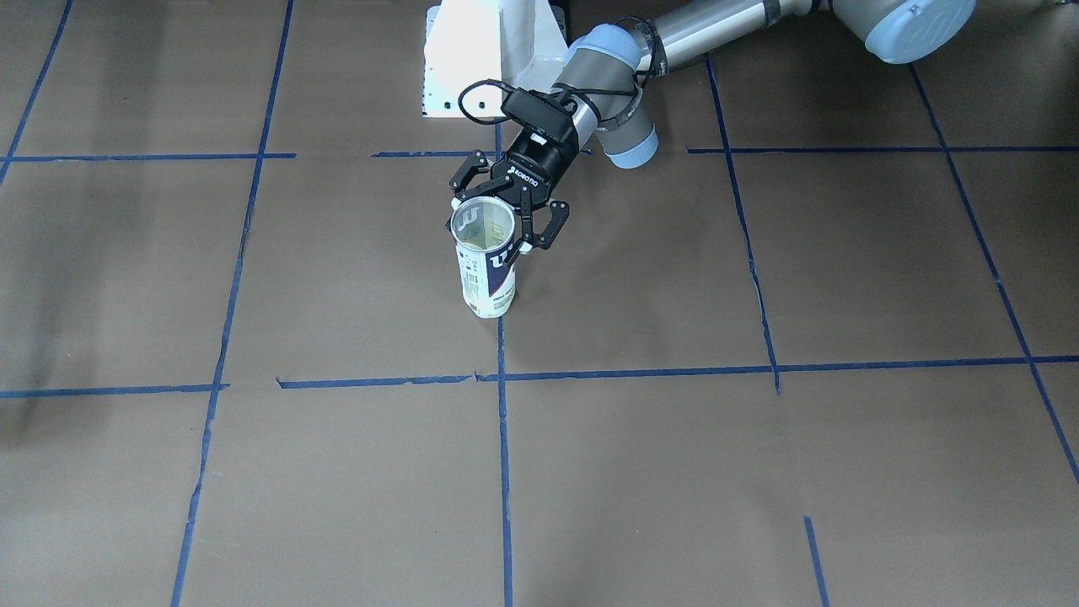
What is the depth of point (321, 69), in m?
1.056
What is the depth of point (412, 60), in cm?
106.9
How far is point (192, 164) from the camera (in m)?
0.960
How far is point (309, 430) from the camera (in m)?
0.790
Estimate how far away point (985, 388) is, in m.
0.857
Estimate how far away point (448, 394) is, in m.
0.818
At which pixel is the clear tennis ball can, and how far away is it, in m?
(483, 227), 0.764 m
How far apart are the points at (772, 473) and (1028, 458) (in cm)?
36.9
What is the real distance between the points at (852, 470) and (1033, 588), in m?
0.253
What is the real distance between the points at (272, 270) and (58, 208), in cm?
36.5
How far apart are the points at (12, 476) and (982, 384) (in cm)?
134.2
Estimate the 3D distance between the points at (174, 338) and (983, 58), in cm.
152.3
